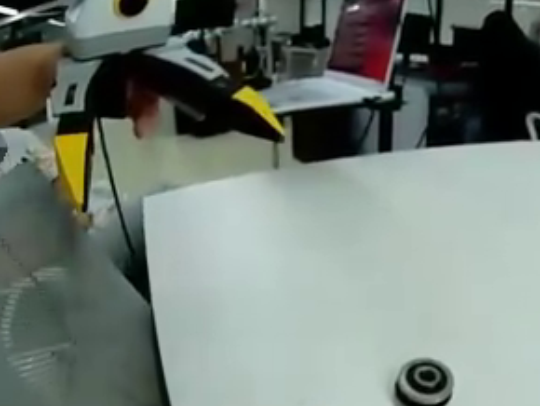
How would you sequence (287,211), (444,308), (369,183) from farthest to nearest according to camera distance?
(369,183) → (287,211) → (444,308)

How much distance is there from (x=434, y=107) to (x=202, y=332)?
195.5cm

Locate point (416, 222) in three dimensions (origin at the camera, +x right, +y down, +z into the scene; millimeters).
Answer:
(187, 24, 483)

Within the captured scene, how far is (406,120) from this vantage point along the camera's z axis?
1919mm

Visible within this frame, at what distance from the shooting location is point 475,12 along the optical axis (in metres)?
3.153

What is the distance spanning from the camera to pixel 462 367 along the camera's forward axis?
0.263 metres

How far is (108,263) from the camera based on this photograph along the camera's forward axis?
0.357 metres

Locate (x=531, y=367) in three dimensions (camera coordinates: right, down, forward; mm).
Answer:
(211, 133, 250)

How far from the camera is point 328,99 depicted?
71.0 cm

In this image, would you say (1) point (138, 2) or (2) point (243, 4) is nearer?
(1) point (138, 2)

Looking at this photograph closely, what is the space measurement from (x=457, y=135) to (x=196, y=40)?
2.431 metres

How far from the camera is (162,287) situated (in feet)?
1.296

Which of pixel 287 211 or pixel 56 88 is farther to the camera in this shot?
pixel 287 211

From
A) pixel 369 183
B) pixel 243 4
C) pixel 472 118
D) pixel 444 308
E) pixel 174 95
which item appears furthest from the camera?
pixel 243 4

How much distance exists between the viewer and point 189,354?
306 mm

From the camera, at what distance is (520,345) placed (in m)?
0.274

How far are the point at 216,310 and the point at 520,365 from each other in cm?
27.4

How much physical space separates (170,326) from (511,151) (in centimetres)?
81.4

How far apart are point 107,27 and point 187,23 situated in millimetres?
3367

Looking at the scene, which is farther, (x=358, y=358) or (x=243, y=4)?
(x=243, y=4)

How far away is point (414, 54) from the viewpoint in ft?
7.985

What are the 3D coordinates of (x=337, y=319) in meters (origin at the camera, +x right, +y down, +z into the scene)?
(0.058, 0.102, 0.332)

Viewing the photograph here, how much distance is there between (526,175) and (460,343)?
513 millimetres
